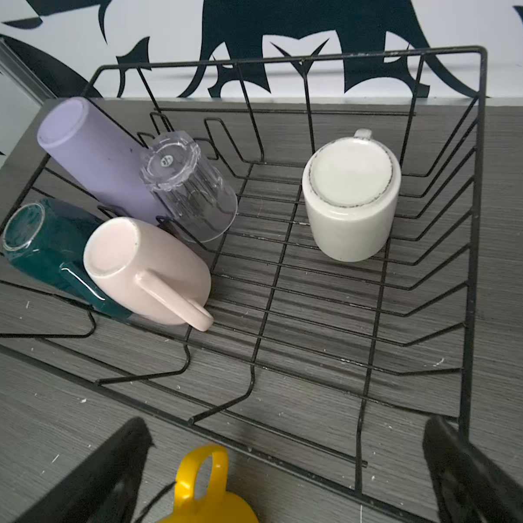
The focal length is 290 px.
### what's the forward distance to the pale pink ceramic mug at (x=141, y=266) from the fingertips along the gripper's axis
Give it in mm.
roughly 151 mm

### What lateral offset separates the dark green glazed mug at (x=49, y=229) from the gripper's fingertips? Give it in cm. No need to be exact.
left: 21 cm

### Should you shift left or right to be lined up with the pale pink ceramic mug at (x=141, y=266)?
left

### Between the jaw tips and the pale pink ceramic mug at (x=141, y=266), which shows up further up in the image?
the pale pink ceramic mug at (x=141, y=266)

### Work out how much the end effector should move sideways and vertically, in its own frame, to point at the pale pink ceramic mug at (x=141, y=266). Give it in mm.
left: 115 mm and down: 21 mm

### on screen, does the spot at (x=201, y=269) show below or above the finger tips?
above

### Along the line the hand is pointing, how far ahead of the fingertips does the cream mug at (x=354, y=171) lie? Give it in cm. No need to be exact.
roughly 19 cm

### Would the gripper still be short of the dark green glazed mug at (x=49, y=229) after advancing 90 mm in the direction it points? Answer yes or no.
yes

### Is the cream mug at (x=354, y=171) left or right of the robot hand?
right

